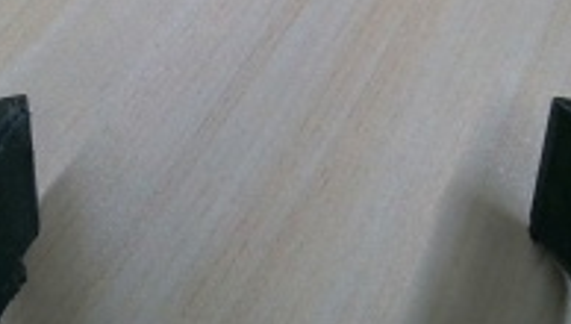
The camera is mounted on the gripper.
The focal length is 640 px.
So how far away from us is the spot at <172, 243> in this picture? Approximately 4.1 inches
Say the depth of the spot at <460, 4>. Approximately 4.9 inches
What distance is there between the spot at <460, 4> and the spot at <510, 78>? Approximately 0.7 inches
